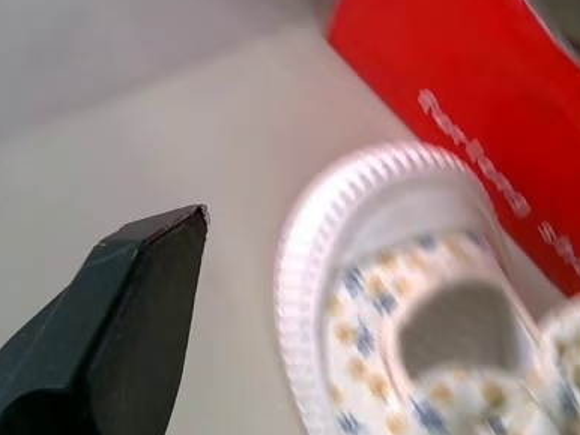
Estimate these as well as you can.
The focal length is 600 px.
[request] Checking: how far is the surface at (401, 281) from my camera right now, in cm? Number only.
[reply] 18.9
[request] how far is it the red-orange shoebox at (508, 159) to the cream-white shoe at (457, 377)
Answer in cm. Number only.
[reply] 10.4
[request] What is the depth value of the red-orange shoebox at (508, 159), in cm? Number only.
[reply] 21.5
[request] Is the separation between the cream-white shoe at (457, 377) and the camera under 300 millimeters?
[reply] Yep.
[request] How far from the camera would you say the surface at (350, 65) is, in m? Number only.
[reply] 0.244
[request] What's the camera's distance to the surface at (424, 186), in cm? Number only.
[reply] 20.8
